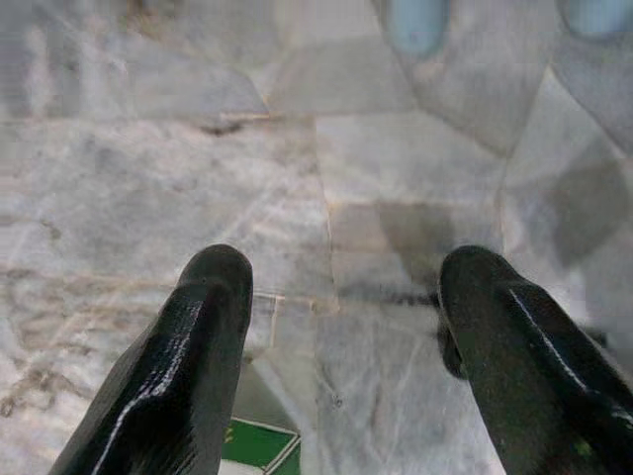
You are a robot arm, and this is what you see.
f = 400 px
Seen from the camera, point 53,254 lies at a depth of 31 inches.
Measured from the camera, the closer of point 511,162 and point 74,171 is point 511,162.
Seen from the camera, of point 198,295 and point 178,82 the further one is point 178,82.
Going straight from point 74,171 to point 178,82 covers 11 inches.
